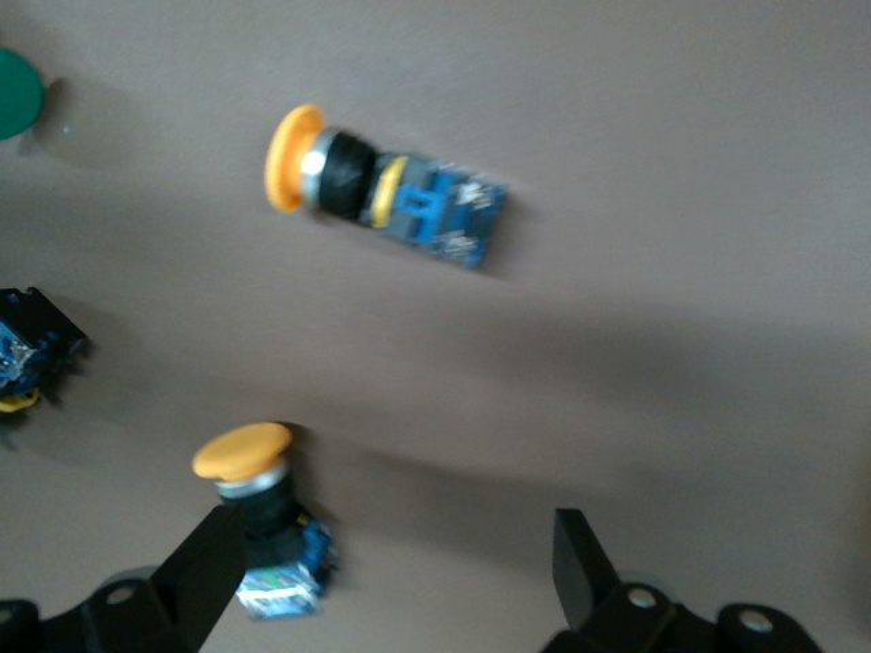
Can you tell how far the yellow-capped button @ (247, 452) is from the camera?
A. 212 mm B. 428 mm
A

How long is the yellow-capped button @ (247, 452) physically?
A. 25 mm B. 39 mm
B

